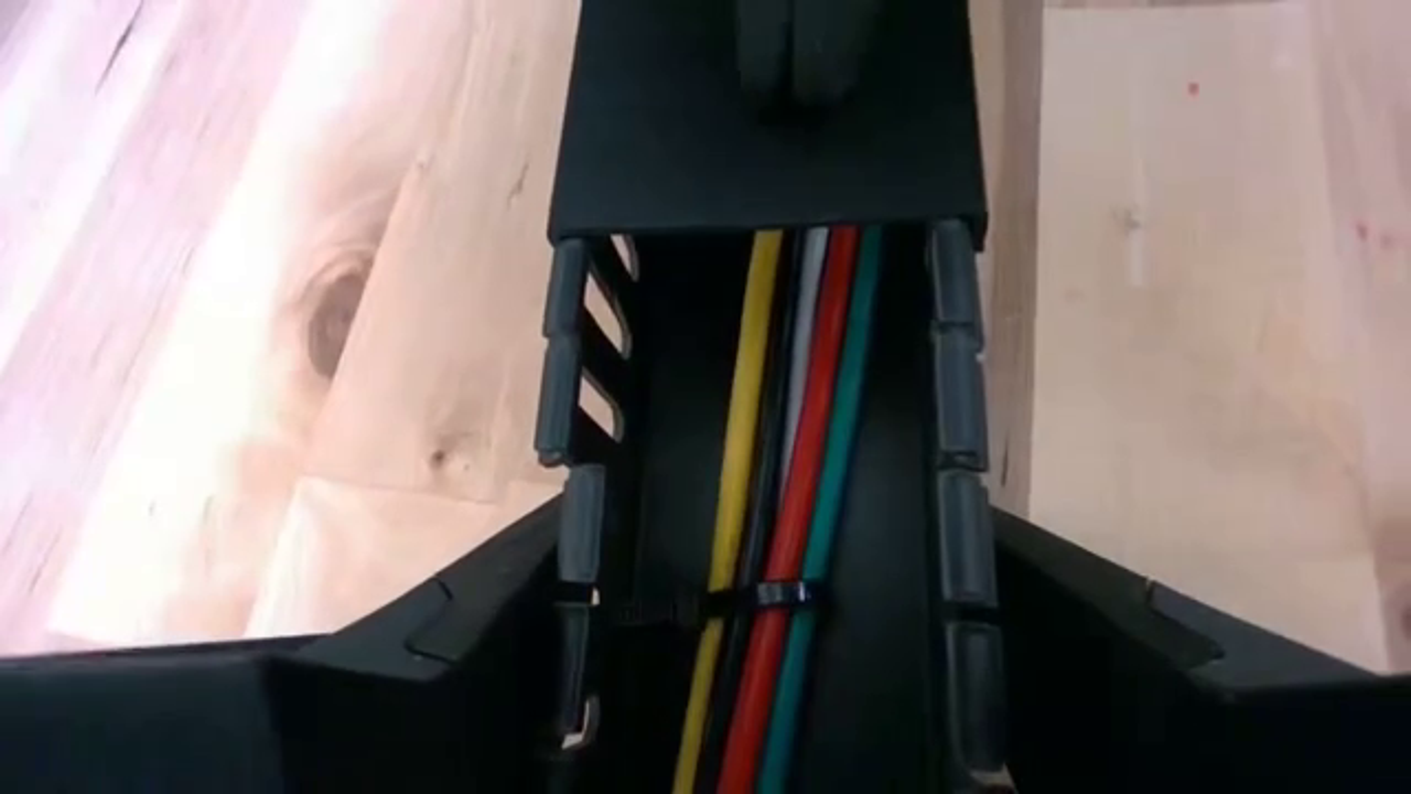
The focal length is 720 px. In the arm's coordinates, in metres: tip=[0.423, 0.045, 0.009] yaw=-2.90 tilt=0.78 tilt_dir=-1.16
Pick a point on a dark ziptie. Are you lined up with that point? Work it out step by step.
Dark ziptie: pixel (750, 596)
Spot straight below the gripper: (777, 527)
Offset right in the picture: about -0.004 m
Offset up in the picture: about -0.011 m
Picture right, in the arm's axes = (cos(yaw), sin(yaw)) = (cos(-2.90), sin(-2.90)) = (-0.971, -0.239)
Picture up, in the arm's axes = (-sin(yaw), cos(yaw)) = (0.239, -0.971)
Move = offset right * picture right + offset up * picture up = -0.004 * (-0.971, -0.239) + (-0.011) * (0.239, -0.971) = (0.001, 0.012) m
New position = tip + move = (0.423, 0.045) + (0.001, 0.012) = (0.424, 0.057) m
Length of the move = sqrt(0.001^2 + 0.012^2) = 0.012 m
Lined up (within 0.02 m)? 0.012 < 0.02, so yes
